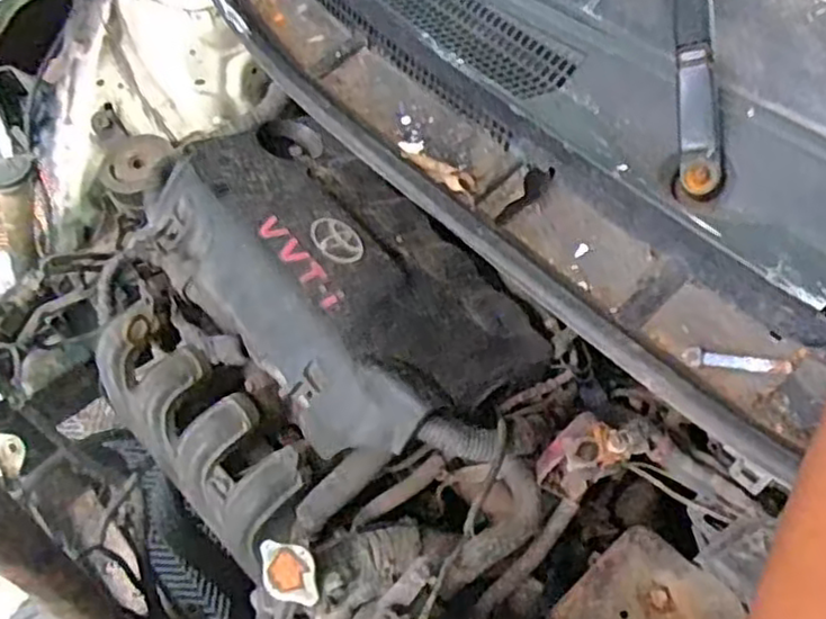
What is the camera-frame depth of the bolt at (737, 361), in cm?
56.0
